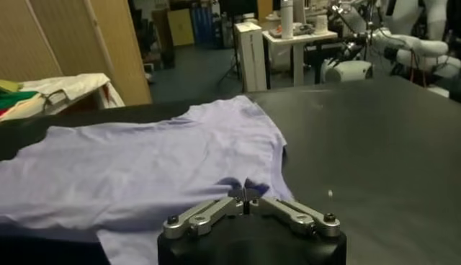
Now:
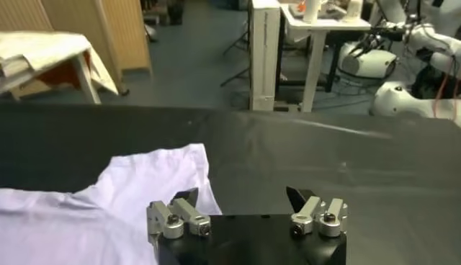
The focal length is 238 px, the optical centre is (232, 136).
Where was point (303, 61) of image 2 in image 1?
[289, 81]
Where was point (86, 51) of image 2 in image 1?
[105, 85]
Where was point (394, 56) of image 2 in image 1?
[370, 64]
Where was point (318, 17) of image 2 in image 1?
[294, 34]
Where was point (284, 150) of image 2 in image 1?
[279, 106]
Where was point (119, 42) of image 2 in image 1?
[123, 84]
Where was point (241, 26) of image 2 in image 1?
[230, 60]
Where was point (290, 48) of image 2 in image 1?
[276, 72]
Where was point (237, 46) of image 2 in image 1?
[228, 77]
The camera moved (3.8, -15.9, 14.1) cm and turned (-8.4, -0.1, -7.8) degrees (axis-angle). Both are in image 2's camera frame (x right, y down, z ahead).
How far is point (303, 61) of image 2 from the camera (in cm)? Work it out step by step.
In image 1: (289, 81)
Lens distortion: small
Corrected for the turn = (289, 81) rotated by (8.4, 0.1, 7.8) degrees = (302, 52)
Disparity in y = 52 − 61 = -9 px, too small to triangulate
Depth ≈ 287.4 cm
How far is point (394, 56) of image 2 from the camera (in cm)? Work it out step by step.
In image 1: (370, 64)
Lens distortion: small
Corrected for the turn = (370, 64) rotated by (8.4, 0.1, 7.8) degrees = (389, 45)
Disparity in y = 45 − 56 = -11 px
Pixels from centre = 45 − 136 = -91 px
Depth = (focal length × move down − pixels from centre × move ahead) ÷ disparity = (238 × (-15.9) − (-91) × 14.1) ÷ (-11) = (-3784.2 − (-1283.1)) ÷ (-11) = -2501.1 ÷ (-11) = 227.4 cm
